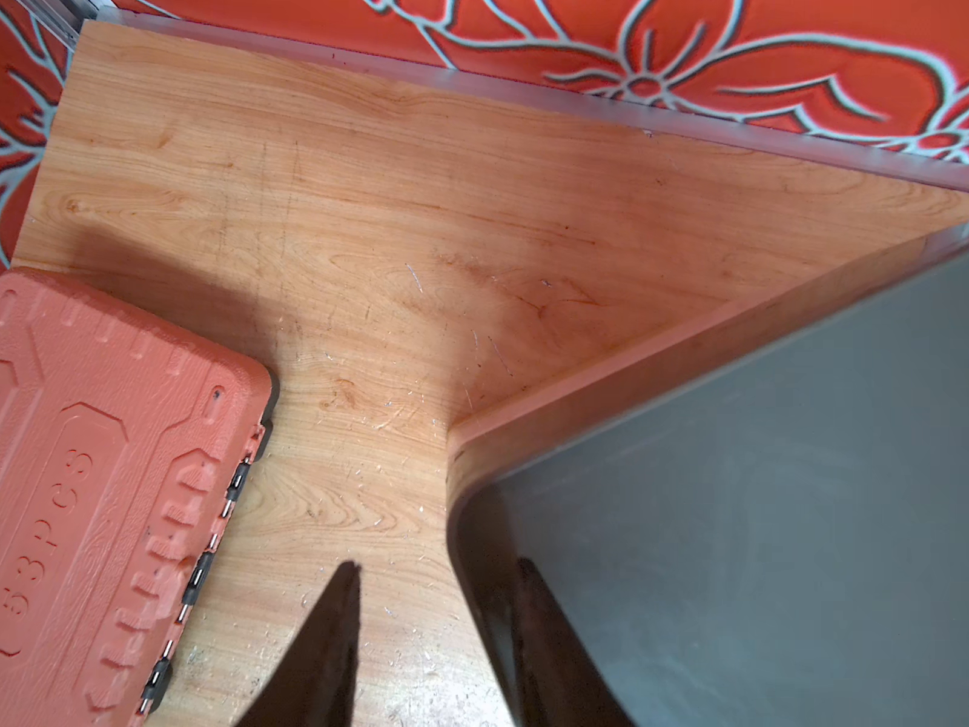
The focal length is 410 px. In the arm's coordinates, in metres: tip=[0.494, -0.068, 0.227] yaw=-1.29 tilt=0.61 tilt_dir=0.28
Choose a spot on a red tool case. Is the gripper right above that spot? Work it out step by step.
Red tool case: pixel (65, 504)
Going straight down, the gripper lands at: (433, 467)
Offset right in the picture ≈ -0.228 m
Offset up in the picture ≈ -0.013 m
Picture right, in the arm's axes = (cos(yaw), sin(yaw)) = (cos(-1.29), sin(-1.29)) = (0.277, -0.961)
Picture up, in the arm's axes = (-sin(yaw), cos(yaw)) = (0.961, 0.277)
Move = offset right × picture right + offset up × picture up = -0.228 × (0.277, -0.961) + (-0.013) × (0.961, 0.277) = (-0.076, 0.216) m
New position = tip + move = (0.494, -0.068) + (-0.076, 0.216) = (0.418, 0.148) m
Length of the move = √((-0.076)² + 0.216²) = 0.229 m
Lined up (within 0.02 m)? 0.229 ≥ 0.02, so no
